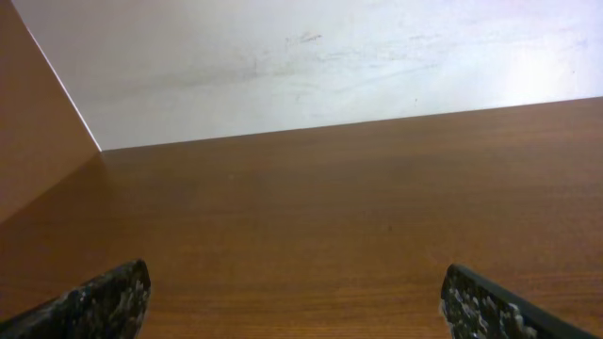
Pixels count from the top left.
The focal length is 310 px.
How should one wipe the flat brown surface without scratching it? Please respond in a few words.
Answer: Gently, with a soft cloth.
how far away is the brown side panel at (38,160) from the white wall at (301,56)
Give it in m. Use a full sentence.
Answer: The distance of the white wall at (301,56) from the brown side panel at (38,160) is about 0.519 m.
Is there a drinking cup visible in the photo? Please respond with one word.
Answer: No
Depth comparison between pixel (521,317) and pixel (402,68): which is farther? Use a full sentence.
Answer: In this photo, of pixel (521,317) and pixel (402,68), the more distant one is pixel (402,68).
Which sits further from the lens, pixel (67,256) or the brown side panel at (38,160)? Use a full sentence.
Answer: Between the brown side panel at (38,160) and pixel (67,256), the greater distance from the camera belongs to the brown side panel at (38,160).
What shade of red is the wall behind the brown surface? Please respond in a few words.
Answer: The wall is white, not red.
